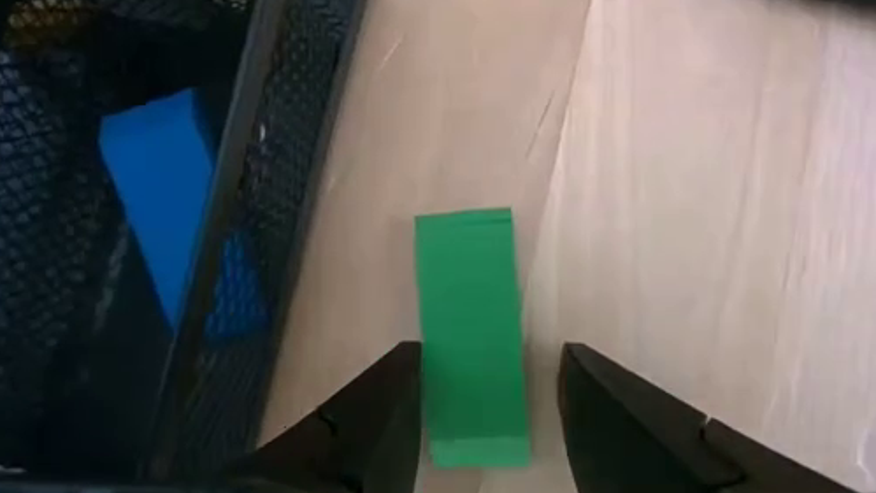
When the blue eraser at column 181, row 197 is dragged toward the photo's centre, which side of it trails, left or right? left
Would turning the camera right reduce the error in centring the blue eraser at column 181, row 197? no
